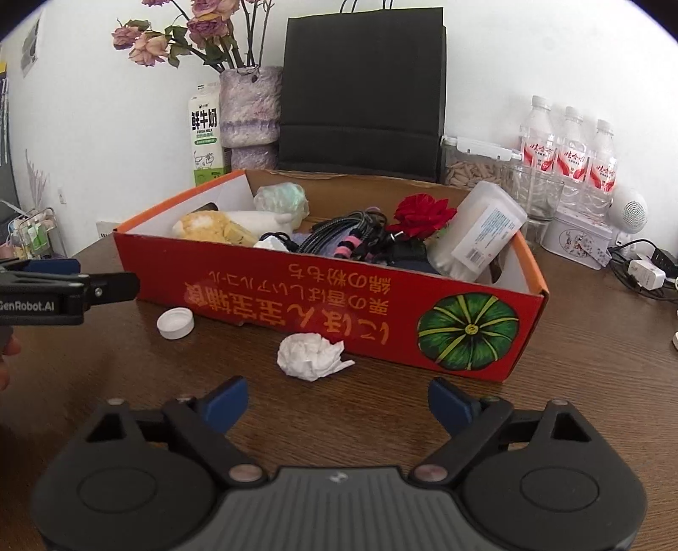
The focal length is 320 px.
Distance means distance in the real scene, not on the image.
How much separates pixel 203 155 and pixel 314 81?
0.278 metres

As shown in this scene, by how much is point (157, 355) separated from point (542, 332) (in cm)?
30.8

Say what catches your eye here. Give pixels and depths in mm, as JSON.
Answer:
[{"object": "seed jar", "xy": [479, 168], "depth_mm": 376}, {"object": "crumpled white tissue", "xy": [312, 355], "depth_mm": 184}, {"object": "tin", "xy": [581, 235], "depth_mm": 336}, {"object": "red cardboard box", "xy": [339, 297], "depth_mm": 182}, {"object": "white bottle cap", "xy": [175, 323], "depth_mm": 216}]

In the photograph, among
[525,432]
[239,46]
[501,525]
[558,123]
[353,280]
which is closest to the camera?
[501,525]

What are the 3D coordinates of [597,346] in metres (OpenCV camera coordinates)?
(0.231, 0.036, 0.212)

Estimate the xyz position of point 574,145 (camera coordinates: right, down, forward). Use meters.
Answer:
(0.368, -0.253, 0.343)

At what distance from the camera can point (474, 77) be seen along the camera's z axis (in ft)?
1.260

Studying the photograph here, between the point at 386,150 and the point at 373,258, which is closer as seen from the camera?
the point at 373,258

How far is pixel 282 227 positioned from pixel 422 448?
0.235 meters

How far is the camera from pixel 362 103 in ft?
1.272

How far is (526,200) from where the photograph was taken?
1.155 feet

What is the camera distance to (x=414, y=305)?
0.556 ft

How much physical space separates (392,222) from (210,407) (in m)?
0.330

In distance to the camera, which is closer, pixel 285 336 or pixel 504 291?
pixel 504 291

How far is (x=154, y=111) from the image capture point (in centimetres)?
62.1

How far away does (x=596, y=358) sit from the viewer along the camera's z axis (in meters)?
0.200

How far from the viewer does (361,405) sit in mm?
175

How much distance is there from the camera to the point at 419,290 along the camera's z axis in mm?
163
